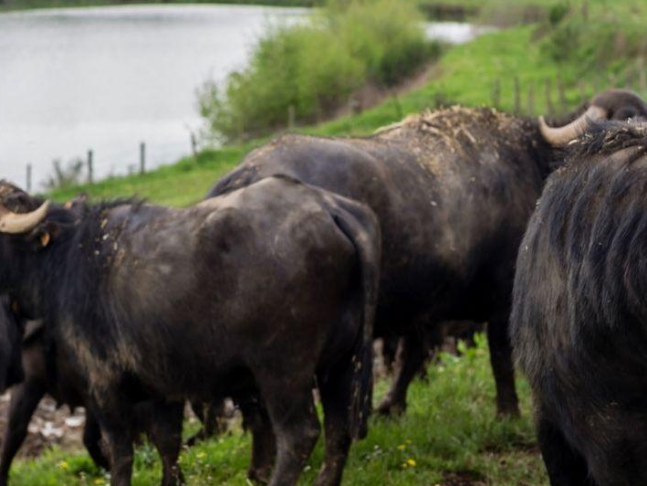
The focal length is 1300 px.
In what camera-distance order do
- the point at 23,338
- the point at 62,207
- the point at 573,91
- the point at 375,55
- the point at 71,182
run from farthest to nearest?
the point at 375,55
the point at 573,91
the point at 71,182
the point at 23,338
the point at 62,207

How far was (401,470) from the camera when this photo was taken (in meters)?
8.36

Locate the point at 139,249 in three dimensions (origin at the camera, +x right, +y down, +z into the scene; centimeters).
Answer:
(-111, 4, 794)

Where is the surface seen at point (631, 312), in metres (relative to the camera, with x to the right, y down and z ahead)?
(1.15, 0.26, 4.82)

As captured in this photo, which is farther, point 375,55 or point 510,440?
point 375,55

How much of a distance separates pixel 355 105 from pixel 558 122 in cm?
3543

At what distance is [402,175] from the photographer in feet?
29.5

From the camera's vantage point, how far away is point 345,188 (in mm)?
8755

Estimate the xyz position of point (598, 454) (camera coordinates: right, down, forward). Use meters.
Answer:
(1.09, 0.84, 5.12)

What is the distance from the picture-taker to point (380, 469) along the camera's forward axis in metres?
8.24

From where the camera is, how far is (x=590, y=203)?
17.1 ft

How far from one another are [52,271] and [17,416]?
2.58 metres

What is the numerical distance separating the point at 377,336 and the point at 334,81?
42345mm

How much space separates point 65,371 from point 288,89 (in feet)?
131

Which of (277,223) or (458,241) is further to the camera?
(458,241)

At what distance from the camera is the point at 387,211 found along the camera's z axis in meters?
8.80

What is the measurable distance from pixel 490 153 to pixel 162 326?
120 inches

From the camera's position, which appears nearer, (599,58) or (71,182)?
(71,182)

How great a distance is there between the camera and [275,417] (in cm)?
755

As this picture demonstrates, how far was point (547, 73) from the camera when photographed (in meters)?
46.9

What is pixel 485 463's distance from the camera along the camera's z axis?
8239mm

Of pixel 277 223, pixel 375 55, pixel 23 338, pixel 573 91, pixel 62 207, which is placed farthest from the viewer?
pixel 375 55

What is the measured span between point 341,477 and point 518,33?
5042 centimetres
